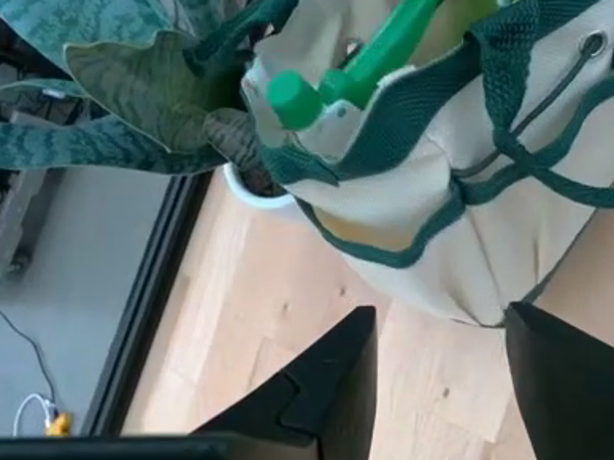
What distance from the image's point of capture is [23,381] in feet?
6.901

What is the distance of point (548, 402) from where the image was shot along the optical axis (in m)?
0.078

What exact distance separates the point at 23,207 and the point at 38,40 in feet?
6.857

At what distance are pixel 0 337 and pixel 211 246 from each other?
2175 millimetres

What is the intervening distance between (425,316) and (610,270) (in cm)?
11.3

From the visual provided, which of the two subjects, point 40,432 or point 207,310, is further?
point 40,432

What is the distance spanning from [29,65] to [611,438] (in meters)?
2.609

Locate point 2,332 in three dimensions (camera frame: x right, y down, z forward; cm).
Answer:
(-119.9, 41.0, 226.0)

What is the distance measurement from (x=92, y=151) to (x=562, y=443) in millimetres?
248

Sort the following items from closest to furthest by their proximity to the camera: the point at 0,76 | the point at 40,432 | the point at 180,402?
the point at 180,402 < the point at 40,432 < the point at 0,76

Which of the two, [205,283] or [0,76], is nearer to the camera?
[205,283]

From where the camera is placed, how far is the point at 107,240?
198.7cm

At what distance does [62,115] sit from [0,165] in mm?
2258

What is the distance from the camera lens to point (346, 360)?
0.077 metres

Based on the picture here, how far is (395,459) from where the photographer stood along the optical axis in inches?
12.26

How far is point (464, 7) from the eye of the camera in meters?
0.161

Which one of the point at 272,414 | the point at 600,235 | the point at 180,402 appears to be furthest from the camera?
the point at 180,402

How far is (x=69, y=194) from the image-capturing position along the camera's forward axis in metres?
2.191

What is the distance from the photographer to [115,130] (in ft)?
0.903

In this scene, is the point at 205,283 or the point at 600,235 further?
the point at 205,283

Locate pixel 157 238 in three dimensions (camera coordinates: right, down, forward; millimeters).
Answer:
(-125, 8, 468)

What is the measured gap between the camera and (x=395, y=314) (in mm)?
333

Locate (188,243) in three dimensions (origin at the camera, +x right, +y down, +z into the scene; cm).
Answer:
(-10.0, 1.2, 46.8)
